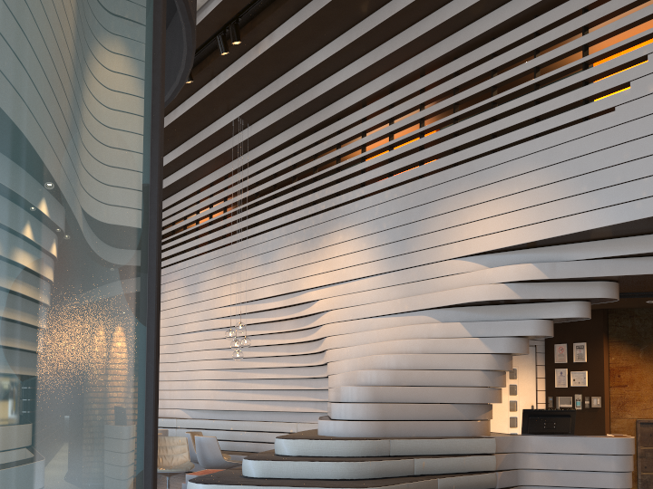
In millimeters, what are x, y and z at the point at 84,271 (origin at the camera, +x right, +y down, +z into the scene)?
(-515, 56, 1687)

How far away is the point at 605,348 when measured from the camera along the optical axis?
1074cm

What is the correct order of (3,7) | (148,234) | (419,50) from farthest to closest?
(419,50) → (148,234) → (3,7)

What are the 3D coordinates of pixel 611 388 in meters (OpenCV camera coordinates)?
(3.78, 1.91, 10.65)

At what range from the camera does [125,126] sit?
1.89 metres

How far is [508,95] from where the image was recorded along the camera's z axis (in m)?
8.79

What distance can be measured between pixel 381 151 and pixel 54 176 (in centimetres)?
917

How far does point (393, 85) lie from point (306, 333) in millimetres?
3842

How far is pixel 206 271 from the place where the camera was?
47.8 feet

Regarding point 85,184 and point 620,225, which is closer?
point 85,184

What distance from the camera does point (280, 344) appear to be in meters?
12.8

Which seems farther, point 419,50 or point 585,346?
point 585,346

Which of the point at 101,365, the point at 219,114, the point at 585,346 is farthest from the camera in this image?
the point at 219,114

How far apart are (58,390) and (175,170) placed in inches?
552

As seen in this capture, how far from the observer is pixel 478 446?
817 centimetres

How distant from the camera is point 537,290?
27.4 feet

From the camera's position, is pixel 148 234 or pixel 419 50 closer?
pixel 148 234

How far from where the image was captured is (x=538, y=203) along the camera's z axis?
816cm

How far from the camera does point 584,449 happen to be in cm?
849

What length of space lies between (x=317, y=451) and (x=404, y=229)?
3359 mm

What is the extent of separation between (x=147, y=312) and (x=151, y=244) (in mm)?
170

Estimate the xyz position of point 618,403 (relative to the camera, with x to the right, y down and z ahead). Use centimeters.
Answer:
(385, 211, 1060)

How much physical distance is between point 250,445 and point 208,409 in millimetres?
1209
